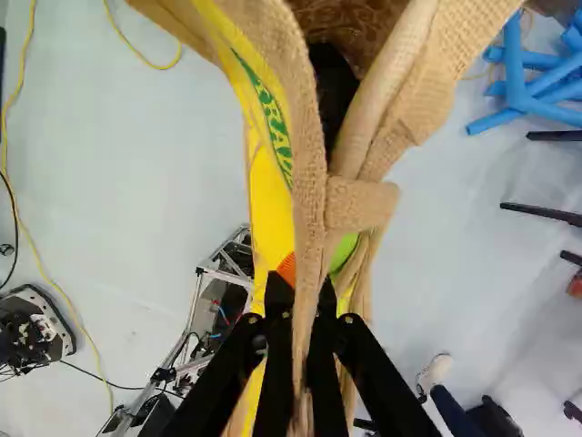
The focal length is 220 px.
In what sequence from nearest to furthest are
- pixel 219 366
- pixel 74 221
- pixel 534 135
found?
pixel 219 366 < pixel 534 135 < pixel 74 221

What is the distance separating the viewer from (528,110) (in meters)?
0.865

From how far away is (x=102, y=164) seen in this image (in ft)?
3.690

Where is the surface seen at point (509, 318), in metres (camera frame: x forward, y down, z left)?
(1.326, 0.570, -1.315)

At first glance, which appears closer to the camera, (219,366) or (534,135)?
(219,366)

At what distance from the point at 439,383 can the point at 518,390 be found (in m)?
0.707

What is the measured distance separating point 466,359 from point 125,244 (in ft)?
7.354

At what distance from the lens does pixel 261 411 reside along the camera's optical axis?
8.3 centimetres

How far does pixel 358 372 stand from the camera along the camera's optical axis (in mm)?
109

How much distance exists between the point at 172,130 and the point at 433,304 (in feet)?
5.699

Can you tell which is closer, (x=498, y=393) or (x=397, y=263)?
(x=397, y=263)

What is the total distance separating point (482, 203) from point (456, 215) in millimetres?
143

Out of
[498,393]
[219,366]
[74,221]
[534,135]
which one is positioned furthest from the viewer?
[498,393]

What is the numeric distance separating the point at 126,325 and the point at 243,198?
3.824 ft

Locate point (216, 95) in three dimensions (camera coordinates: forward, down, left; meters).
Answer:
(1.030, -0.627, 0.392)

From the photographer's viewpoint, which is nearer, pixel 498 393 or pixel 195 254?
pixel 195 254

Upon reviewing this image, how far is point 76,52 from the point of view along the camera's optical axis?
0.977m

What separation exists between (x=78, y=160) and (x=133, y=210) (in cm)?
36.6

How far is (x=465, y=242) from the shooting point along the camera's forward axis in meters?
1.197

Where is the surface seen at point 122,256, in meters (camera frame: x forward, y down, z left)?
(1.263, 0.171, 1.036)

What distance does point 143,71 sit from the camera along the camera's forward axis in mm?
1005

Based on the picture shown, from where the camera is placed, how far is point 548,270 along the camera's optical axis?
1.238 meters

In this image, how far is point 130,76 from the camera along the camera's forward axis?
101.2 cm
